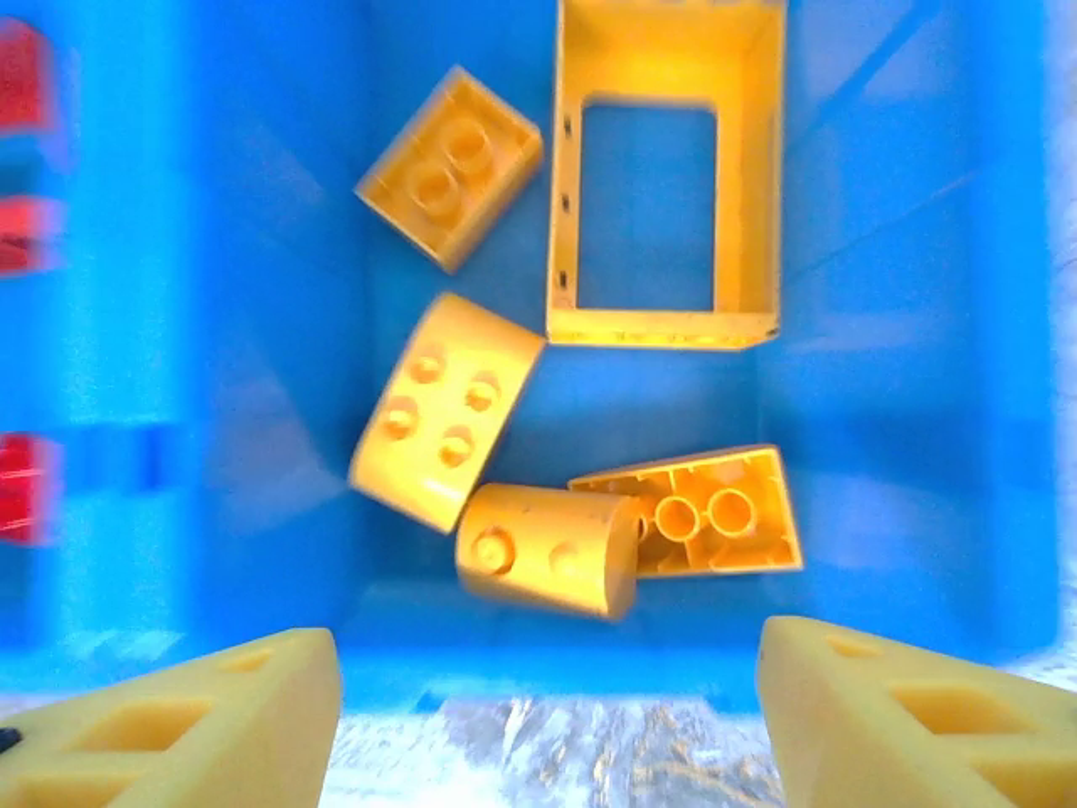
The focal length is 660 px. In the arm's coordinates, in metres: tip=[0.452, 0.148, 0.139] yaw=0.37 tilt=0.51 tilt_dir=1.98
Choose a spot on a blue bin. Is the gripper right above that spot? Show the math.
Blue bin: at (894, 337)
Spot straight below the gripper: (553, 562)
Offset right in the image ≈ 0.070 m
Offset up in the image ≈ 0.050 m
Image right, in the arm's axes = (cos(yaw), sin(yaw)) = (cos(0.37), sin(0.37)) = (0.932, 0.362)
Image up, in the arm's axes = (-sin(yaw), cos(yaw)) = (-0.362, 0.932)
Move = offset right · image right + offset up · image up = 0.070 · (0.932, 0.362) + 0.050 · (-0.362, 0.932) = (0.047, 0.072) m
Goal = tip + move = (0.452, 0.148) + (0.047, 0.072) = (0.499, 0.220) m
Length of the move = √(0.047² + 0.072²) = 0.086 m
Lined up (within 0.02 m)? 0.086 ≥ 0.02, so no
